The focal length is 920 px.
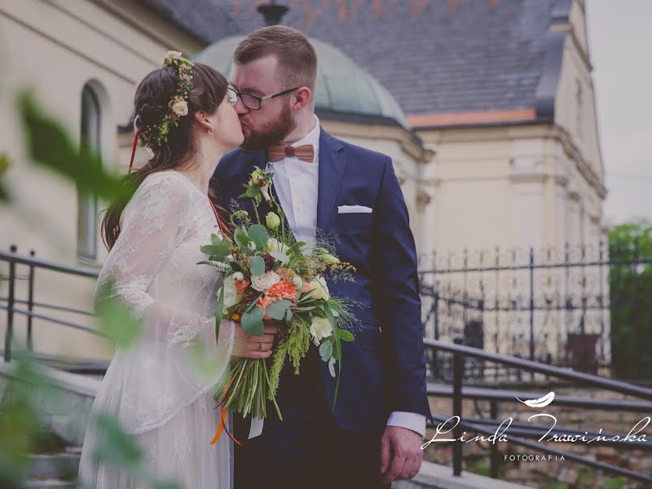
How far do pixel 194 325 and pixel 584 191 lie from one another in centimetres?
2748

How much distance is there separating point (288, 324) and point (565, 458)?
3.39 m

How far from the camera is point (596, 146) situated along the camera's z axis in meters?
31.6

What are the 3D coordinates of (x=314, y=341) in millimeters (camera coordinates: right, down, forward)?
(-33, 272, 2590)

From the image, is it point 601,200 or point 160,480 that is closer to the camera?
point 160,480

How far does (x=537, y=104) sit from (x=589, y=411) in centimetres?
1274

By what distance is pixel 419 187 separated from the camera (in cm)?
1742

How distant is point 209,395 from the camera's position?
2.70 metres

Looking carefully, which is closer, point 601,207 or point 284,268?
point 284,268

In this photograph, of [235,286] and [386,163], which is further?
[386,163]

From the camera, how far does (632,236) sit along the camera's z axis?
51.2m

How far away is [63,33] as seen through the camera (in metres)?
14.0

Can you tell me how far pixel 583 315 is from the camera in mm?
13975

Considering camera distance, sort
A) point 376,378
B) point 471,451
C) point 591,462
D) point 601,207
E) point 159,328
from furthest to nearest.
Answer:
1. point 601,207
2. point 471,451
3. point 591,462
4. point 376,378
5. point 159,328

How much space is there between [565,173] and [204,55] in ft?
40.3

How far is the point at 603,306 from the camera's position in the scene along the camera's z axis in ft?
45.7

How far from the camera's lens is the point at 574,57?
26300 mm

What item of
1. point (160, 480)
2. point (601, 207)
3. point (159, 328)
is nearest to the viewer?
point (160, 480)

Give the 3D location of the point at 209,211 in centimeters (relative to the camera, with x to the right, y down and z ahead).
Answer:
(-35, -10, 278)

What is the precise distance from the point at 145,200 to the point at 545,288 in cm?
1938

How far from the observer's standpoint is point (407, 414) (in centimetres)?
281

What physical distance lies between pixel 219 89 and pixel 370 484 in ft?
4.22

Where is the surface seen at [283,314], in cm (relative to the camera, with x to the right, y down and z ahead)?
(-11, 19, 244)
